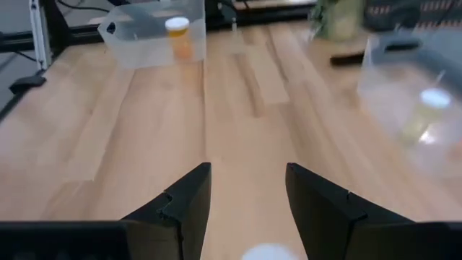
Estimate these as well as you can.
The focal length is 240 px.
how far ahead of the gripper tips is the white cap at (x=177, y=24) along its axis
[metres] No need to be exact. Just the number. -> 0.38
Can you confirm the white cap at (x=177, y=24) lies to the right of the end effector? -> no
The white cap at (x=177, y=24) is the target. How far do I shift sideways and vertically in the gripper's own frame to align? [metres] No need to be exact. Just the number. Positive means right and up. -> [-0.11, 0.09]
